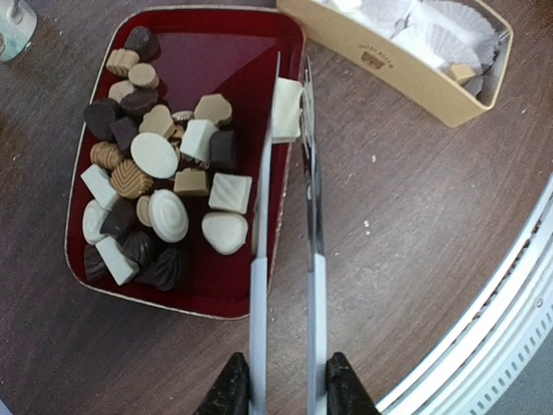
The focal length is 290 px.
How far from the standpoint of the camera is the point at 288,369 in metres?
0.211

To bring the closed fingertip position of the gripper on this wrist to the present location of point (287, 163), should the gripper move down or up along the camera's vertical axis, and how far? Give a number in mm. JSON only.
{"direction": "up", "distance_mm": 88}

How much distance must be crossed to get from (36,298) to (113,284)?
117 mm

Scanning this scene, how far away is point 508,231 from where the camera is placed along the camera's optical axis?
219 mm

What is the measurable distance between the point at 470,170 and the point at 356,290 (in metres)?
0.145

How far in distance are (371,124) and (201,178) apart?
0.136m

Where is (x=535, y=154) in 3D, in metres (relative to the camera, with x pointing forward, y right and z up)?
(0.222, 0.263, 0.065)

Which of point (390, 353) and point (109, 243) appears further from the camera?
point (390, 353)

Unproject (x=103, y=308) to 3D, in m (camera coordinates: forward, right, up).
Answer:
(0.208, -0.155, -0.079)

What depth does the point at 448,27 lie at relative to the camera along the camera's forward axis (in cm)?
21.1

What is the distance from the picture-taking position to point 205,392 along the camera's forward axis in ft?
0.687

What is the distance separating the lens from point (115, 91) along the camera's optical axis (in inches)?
7.78

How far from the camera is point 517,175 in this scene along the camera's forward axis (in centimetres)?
22.0

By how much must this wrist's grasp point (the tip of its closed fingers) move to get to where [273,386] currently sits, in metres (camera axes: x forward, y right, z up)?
(0.118, -0.010, -0.086)

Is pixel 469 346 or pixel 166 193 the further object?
pixel 469 346

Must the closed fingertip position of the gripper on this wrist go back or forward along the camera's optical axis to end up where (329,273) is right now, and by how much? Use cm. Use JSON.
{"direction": "forward", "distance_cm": 12.1}

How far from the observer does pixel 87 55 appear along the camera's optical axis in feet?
0.690

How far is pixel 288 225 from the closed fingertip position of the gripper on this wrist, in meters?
0.129

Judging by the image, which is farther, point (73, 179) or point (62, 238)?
point (62, 238)

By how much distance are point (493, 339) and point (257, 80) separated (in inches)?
12.56

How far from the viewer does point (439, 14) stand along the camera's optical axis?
21.2 centimetres

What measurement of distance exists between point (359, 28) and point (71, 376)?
0.394 meters

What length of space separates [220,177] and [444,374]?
25.9cm

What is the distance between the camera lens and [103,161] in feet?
0.633

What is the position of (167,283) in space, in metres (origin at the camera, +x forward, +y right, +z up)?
(0.192, -0.083, -0.048)
